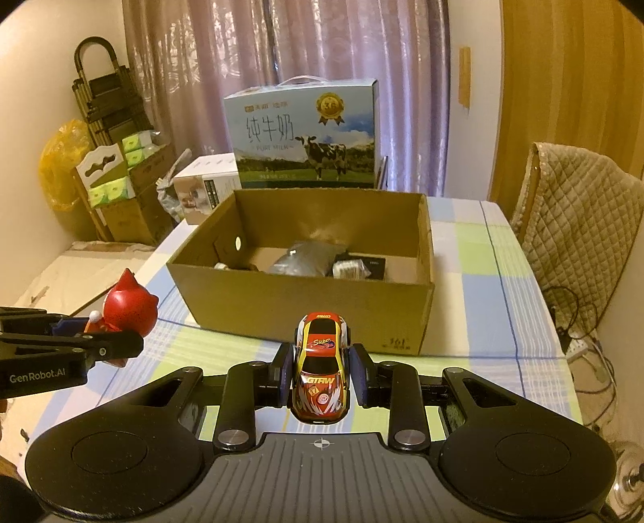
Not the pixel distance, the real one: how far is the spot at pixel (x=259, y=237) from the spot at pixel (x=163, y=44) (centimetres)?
~168.9 centimetres
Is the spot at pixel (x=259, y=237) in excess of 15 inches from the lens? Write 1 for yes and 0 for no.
1
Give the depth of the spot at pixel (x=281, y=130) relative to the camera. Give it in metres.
The camera is 0.491 metres from the spot at pixel (x=281, y=130).
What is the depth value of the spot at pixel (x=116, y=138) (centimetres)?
Estimated at 141.3 centimetres.
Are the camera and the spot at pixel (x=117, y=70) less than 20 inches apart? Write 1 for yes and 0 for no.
0
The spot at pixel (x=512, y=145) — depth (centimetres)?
55.1 centimetres.
